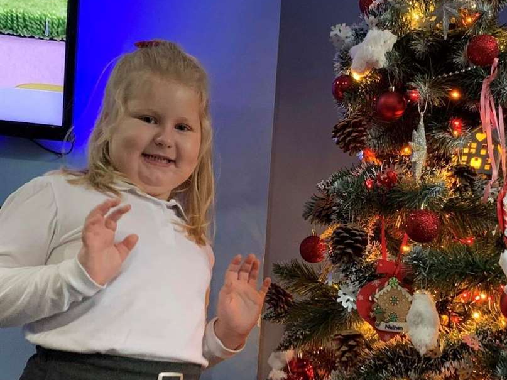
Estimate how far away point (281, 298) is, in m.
1.345
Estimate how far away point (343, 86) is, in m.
1.383
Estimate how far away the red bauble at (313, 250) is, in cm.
137.9
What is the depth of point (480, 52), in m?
1.218
